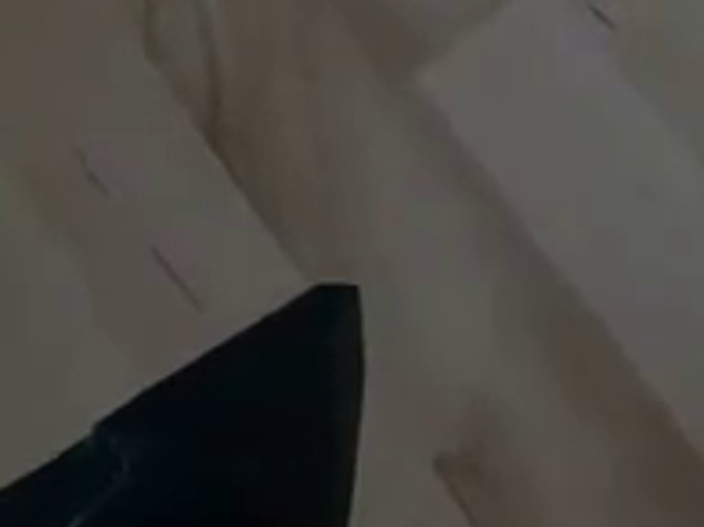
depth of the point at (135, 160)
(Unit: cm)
31.1 cm
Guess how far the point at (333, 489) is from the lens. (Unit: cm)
9.8 cm
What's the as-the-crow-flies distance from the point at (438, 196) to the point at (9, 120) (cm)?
12.1 cm
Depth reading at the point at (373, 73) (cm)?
29.6 cm
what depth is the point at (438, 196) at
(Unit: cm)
28.5 cm
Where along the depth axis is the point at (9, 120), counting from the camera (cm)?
32.4 cm
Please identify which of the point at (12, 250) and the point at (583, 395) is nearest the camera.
the point at (583, 395)
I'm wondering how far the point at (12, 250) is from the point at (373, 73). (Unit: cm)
10.4 cm
